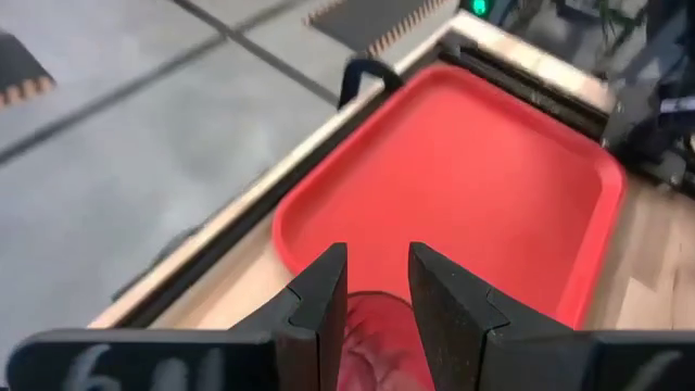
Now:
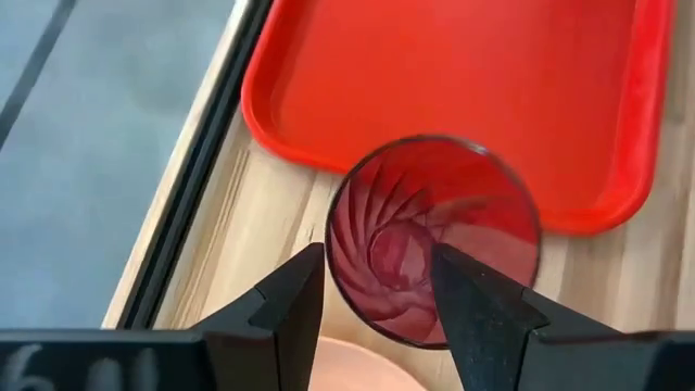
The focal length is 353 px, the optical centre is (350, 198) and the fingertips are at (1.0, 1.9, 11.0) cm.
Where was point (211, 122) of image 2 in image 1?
[244, 219]
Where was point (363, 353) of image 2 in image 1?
out of view
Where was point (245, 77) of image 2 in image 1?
[285, 199]
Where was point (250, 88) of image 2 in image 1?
[286, 207]
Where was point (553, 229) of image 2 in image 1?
out of view
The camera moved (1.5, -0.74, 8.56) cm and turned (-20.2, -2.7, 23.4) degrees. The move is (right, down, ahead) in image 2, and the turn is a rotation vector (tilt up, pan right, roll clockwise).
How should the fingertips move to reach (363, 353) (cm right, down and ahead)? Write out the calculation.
Match in image 1: out of view, so can't triangulate
Depth by eye ≈ 27.7 cm
Right of the camera = (x − centre x) × depth ÷ focal length = (363 − 350) × 27.7 ÷ 353 = 1.0 cm
Down from the camera = (y − centre y) × depth ÷ focal length = (353 − 198) × 27.7 ÷ 353 = 12.2 cm
Offset = (right, down, depth) − fingertips = (1.0, 12.2, 27.7) − (1.0, 1.9, 11.0) = (0.0, 10.3, 16.7) cm
Between the fingers? no
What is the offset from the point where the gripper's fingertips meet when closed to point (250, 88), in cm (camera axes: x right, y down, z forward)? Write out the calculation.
Match in image 1: (286, 207)
Lens distortion: small
With the camera's turn undone = (286, 207) rotated by (20.2, 2.7, -23.4) degrees = (284, 105)
Shift in x = 284 − 250 = 34 px
Pixels from centre = 284 − 350 = -66 px
Depth = (focal length × move right − pixels from centre × move ahead) ÷ shift = (353 × 1.5 − (-66) × 8.56) ÷ 34 = (529.5 − (-564.96)) ÷ 34 = 1094.46 ÷ 34 = 32.2 cm
Right of the camera = (x − centre x) × depth ÷ focal length = (250 − 350) × 32.2 ÷ 353 = -9.1 cm
Down from the camera = (y − centre y) × depth ÷ focal length = (88 − 198) × 32.2 ÷ 353 = -10.0 cm
Offset = (right, down, depth) − fingertips = (-9.1, -10.0, 32.2) − (1.0, 1.9, 11.0) = (-10.1, -11.9, 21.2) cm
Between the fingers? no
